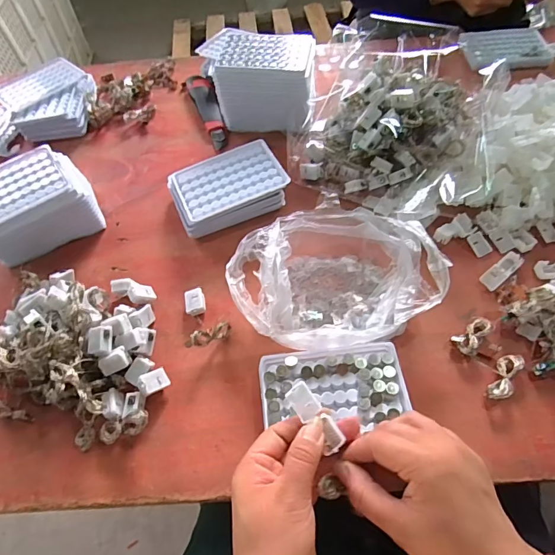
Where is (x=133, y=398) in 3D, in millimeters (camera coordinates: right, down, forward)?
(-137, 114, 392)

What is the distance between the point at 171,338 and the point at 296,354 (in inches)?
5.43

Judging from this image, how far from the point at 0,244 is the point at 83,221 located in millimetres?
93

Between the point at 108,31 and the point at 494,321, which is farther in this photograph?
the point at 108,31

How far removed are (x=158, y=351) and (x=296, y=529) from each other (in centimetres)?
23.2

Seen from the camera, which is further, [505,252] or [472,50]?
[472,50]

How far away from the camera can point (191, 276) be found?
0.484 meters

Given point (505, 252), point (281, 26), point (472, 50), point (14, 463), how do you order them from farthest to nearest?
point (281, 26)
point (472, 50)
point (505, 252)
point (14, 463)

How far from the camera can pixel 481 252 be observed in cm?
47.9

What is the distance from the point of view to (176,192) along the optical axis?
1.688ft

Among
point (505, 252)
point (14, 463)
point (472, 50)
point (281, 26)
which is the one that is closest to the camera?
point (14, 463)

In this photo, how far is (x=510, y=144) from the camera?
0.493 meters

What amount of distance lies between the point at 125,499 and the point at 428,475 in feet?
0.837

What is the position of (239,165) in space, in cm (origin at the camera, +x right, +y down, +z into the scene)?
(-4.9, -14.4, 52.8)

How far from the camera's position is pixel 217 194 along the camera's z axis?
1.654ft

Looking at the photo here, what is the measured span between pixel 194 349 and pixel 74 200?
234mm

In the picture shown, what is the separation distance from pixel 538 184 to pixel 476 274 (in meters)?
0.133

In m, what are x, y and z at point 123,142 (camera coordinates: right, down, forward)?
(-0.237, -0.207, 0.635)

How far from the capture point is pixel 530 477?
34.9 cm

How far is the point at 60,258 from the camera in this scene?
51.0 centimetres

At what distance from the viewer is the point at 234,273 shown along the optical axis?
0.444 meters

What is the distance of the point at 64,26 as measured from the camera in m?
1.513

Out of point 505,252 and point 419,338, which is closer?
point 419,338
